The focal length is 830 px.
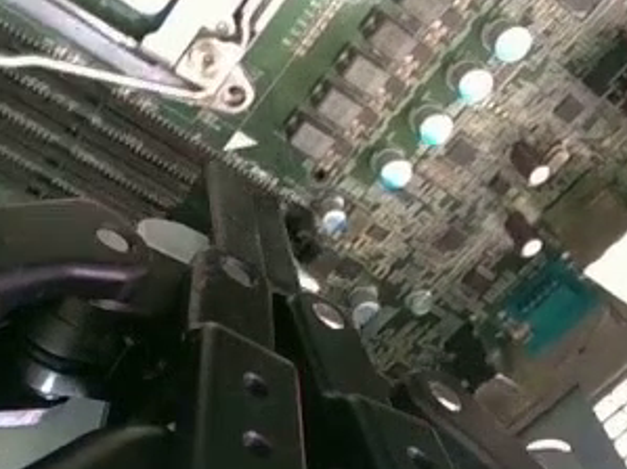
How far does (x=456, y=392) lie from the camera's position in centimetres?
12.5

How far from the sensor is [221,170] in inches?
6.11

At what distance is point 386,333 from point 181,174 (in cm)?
8.3

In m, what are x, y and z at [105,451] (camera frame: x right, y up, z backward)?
(-0.020, -0.022, -0.080)

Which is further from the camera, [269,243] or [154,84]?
[154,84]

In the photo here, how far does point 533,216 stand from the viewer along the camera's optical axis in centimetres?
24.5

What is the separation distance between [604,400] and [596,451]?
0.046 ft

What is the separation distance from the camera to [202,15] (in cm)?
19.6

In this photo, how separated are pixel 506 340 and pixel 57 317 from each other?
186mm

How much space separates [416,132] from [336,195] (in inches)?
1.13

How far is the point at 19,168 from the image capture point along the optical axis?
21.3 cm

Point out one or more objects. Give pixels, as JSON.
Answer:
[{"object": "thin wire latch lever", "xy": [9, 59]}]

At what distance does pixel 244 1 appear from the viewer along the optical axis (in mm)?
197

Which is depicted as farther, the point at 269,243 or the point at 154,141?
the point at 154,141

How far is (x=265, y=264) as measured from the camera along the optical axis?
5.16 inches

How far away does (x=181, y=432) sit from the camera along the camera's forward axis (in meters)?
0.08

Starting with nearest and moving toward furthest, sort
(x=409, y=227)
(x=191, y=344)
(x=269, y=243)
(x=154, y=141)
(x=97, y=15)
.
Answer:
(x=191, y=344)
(x=269, y=243)
(x=97, y=15)
(x=154, y=141)
(x=409, y=227)

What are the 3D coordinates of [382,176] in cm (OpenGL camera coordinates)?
(1.7, 1.5, -22.2)
